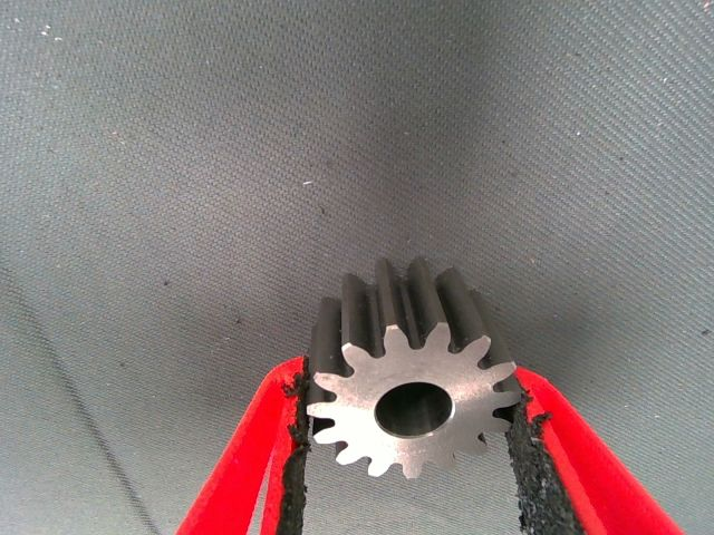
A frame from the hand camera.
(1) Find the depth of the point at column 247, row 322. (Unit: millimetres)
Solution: 102 mm
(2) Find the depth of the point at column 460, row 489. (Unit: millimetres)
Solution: 140 mm
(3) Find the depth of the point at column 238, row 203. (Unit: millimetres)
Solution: 87 mm
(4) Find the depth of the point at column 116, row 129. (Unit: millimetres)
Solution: 79 mm
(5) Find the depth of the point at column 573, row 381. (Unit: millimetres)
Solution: 118 mm
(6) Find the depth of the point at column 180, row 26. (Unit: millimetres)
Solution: 71 mm
